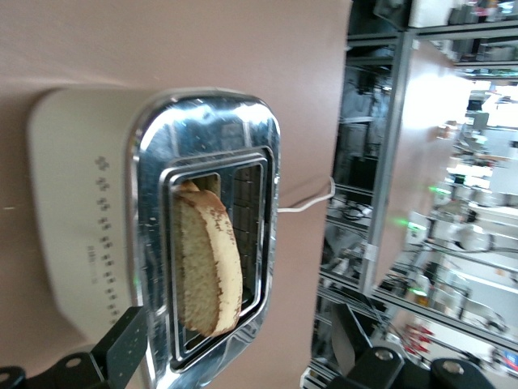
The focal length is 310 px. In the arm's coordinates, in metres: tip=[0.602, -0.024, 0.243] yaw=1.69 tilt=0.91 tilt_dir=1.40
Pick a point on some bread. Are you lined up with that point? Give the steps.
Bread: at (206, 267)
Spot straight below the gripper: (164, 267)
Error right in the picture ≈ 0.019 m
Error up in the picture ≈ -0.002 m
Picture right, in the arm's axes = (cos(yaw), sin(yaw)) = (cos(1.69), sin(1.69)) = (-0.119, 0.993)
Picture up, in the arm's axes = (-sin(yaw), cos(yaw)) = (-0.993, -0.119)
Move = error right · picture right + error up · picture up = 0.019 · (-0.119, 0.993) + (-0.002) · (-0.993, -0.119) = (0.000, 0.019) m
Goal = tip + move = (0.602, -0.024) + (0.000, 0.019) = (0.602, -0.005) m
Length of the move = √(0.000² + 0.019²) = 0.019 m
Lined up (within 0.02 m)? 0.019 < 0.02, so yes
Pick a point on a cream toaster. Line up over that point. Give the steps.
Cream toaster: at (82, 211)
Spot straight below the gripper: (164, 267)
Error right in the picture ≈ -0.019 m
Error up in the picture ≈ 0.029 m
Picture right, in the arm's axes = (cos(yaw), sin(yaw)) = (cos(1.69), sin(1.69)) = (-0.119, 0.993)
Picture up, in the arm's axes = (-sin(yaw), cos(yaw)) = (-0.993, -0.119)
Move = error right · picture right + error up · picture up = -0.019 · (-0.119, 0.993) + 0.029 · (-0.993, -0.119) = (-0.027, -0.022) m
Goal = tip + move = (0.602, -0.024) + (-0.027, -0.022) = (0.575, -0.046) m
Length of the move = √((-0.027)² + (-0.022)²) = 0.035 m
Already lined up (within 0.02 m)? 0.035 ≥ 0.02, so no
